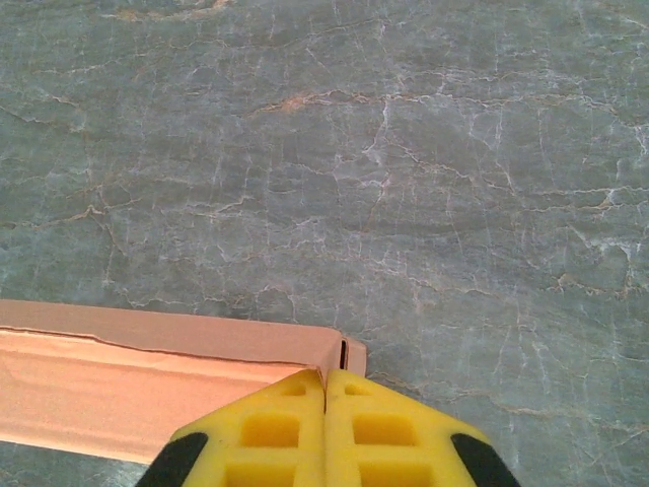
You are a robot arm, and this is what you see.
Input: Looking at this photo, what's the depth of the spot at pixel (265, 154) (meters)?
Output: 0.255 meters
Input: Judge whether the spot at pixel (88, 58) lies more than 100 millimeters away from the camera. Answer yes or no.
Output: Yes
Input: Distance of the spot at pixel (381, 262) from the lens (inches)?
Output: 8.8 inches
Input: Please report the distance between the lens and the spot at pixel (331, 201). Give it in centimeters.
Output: 23.9 centimeters
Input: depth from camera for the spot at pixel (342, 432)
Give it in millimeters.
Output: 64 millimeters
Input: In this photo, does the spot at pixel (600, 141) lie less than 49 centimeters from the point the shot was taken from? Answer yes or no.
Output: Yes
